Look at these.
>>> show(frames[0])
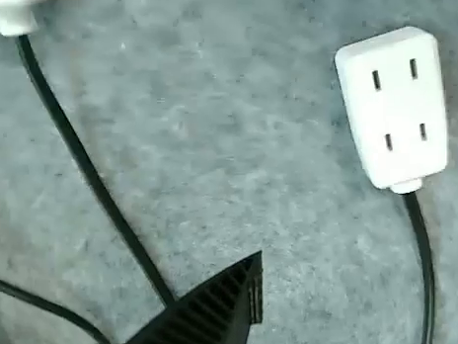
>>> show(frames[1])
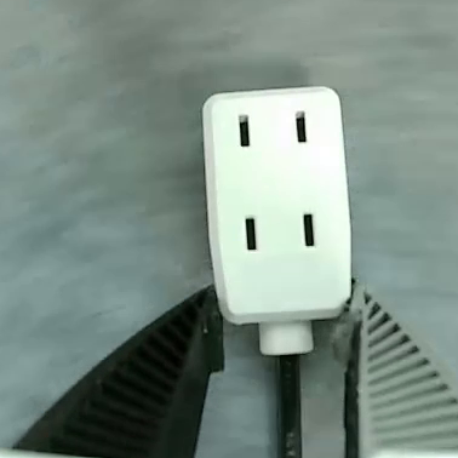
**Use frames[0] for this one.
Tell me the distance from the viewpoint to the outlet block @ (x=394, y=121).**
It's about 14.8 cm away.

